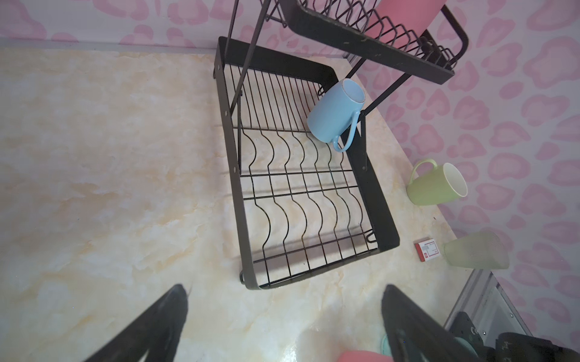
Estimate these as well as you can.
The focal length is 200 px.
The light blue mug sideways from the fingers: how far? Use metres.
=> right: 0.101 m
How far ahead, along the approach direction, is the light blue mug from the gripper fingers? Use metres.
=> approximately 0.342 m
Which direction, up or down in its own view, must the hand go to point right at the light blue mug?
=> up
